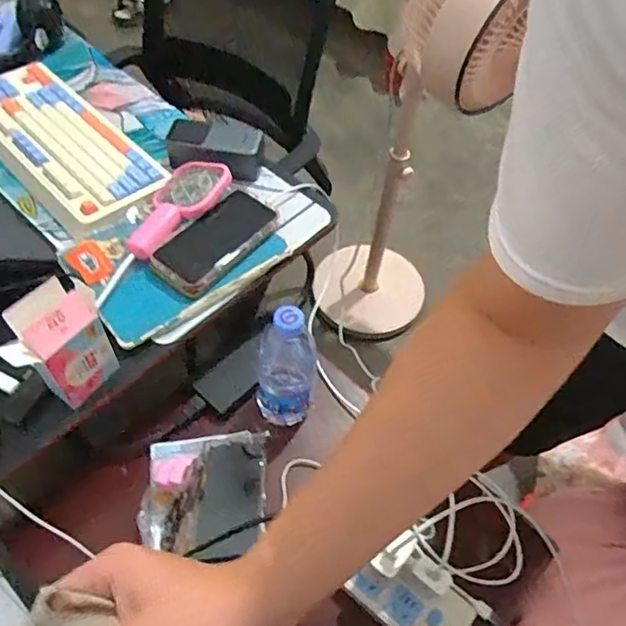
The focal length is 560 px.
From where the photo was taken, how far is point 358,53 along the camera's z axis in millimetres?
1860

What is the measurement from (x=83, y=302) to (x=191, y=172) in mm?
283

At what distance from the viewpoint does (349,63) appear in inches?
73.17

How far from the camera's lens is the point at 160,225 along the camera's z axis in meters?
0.67

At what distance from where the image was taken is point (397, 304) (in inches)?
61.10

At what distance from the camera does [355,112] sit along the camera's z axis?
1.94m

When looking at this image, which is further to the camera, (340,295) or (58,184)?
(340,295)

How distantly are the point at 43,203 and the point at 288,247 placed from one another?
0.32 metres

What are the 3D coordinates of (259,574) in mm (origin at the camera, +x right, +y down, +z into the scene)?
(-31, 150, 311)

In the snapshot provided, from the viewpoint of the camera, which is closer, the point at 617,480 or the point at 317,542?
the point at 317,542

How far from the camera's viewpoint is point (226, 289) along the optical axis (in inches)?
25.83

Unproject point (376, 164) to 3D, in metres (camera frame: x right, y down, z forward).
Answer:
(0.215, -0.516, 2.011)

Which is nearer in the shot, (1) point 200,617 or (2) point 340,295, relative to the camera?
(1) point 200,617

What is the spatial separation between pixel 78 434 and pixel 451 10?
0.73 metres

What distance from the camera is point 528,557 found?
63.3 centimetres

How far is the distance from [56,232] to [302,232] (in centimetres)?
31.2

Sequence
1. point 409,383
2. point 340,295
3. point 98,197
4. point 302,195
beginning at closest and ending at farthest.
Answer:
point 409,383, point 98,197, point 302,195, point 340,295

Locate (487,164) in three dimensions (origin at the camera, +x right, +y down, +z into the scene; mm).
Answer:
(556, -475, 1879)

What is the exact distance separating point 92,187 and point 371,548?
1.878 feet

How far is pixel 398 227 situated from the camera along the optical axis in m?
1.80

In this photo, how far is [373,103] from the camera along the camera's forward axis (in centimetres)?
196.7

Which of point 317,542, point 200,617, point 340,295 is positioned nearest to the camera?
point 200,617

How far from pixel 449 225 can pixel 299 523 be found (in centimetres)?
169.9
